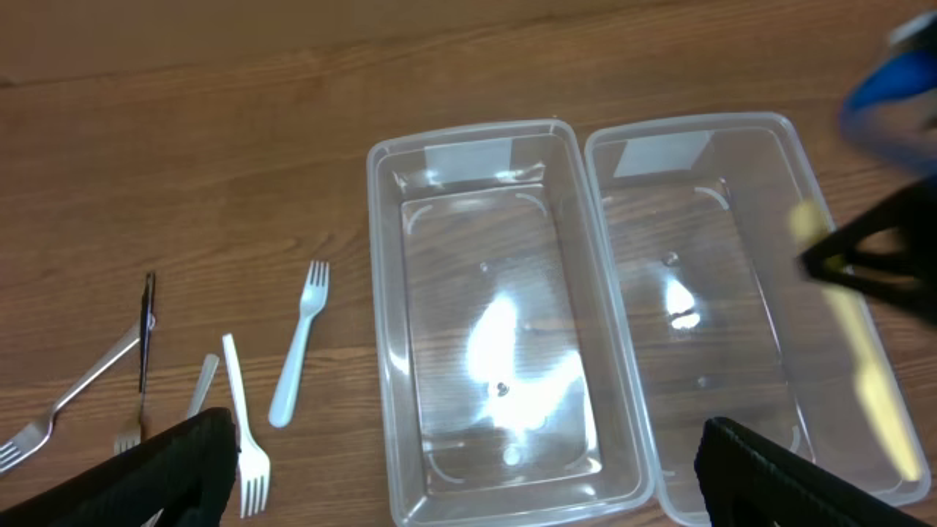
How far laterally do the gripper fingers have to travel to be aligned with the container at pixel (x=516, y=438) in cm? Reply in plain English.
Roughly 4.2 cm to the right for the container at pixel (x=516, y=438).
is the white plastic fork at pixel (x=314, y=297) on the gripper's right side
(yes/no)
No.
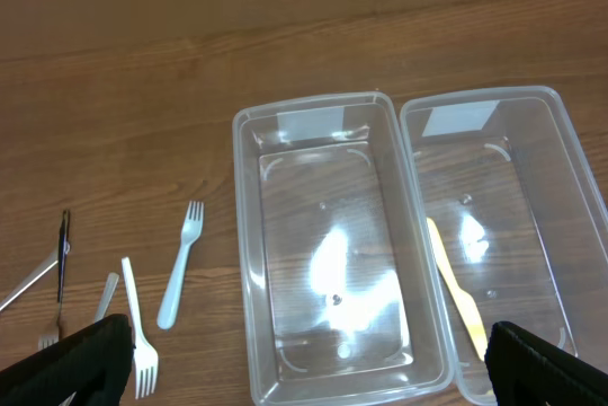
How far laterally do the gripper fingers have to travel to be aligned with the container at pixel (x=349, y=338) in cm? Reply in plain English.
Roughly 4.4 cm to the right for the container at pixel (x=349, y=338).
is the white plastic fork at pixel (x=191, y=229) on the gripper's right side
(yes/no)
No.
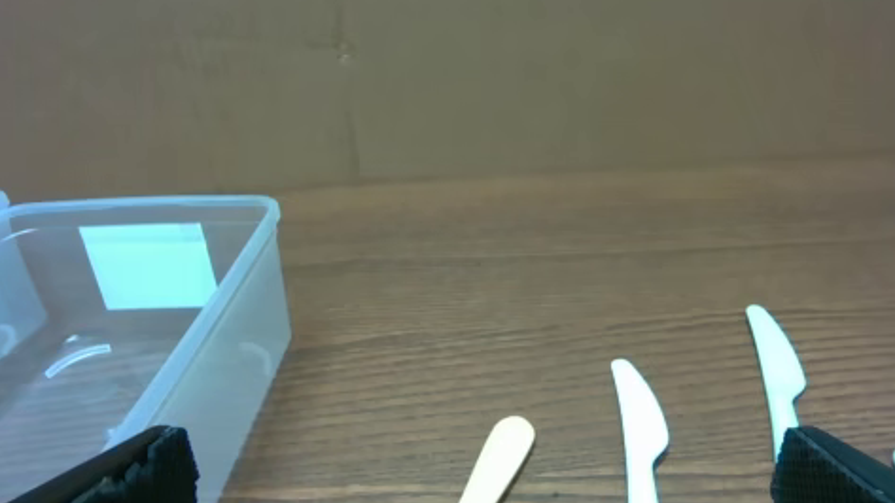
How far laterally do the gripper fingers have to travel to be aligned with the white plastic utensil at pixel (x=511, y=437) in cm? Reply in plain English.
Roughly 1.8 cm to the right for the white plastic utensil at pixel (x=511, y=437).
